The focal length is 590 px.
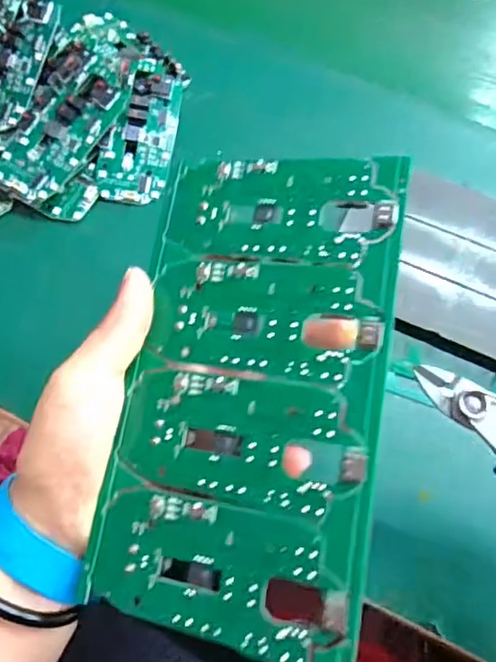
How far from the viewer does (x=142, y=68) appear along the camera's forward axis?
1.244ft

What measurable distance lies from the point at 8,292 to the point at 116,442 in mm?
162

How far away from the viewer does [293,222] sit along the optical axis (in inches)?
9.52

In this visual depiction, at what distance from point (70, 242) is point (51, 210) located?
0.90 inches

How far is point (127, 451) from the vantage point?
0.24 m

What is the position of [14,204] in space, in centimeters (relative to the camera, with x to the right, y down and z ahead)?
(-14.6, -7.9, 36.4)

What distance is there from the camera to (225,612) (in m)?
0.21

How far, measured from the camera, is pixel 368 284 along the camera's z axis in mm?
224

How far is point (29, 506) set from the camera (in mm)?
238

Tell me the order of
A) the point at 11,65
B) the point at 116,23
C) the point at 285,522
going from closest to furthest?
the point at 285,522
the point at 11,65
the point at 116,23

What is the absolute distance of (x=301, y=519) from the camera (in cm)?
21.2

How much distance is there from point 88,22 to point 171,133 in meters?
0.11

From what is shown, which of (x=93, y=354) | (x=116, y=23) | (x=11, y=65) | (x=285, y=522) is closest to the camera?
(x=285, y=522)

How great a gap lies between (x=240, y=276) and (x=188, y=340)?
34 mm

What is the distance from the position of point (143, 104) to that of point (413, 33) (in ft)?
0.70

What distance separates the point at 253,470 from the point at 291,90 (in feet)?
0.98

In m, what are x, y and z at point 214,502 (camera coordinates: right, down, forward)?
(-0.013, 0.065, 0.226)

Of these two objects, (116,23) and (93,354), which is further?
(116,23)

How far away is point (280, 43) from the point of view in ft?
1.38

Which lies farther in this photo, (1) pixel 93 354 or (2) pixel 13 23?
(2) pixel 13 23

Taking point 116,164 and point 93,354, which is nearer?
point 93,354

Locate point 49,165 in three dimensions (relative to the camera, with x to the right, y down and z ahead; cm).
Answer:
(-12.0, -10.0, 35.1)

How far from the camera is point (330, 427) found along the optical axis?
21.6cm
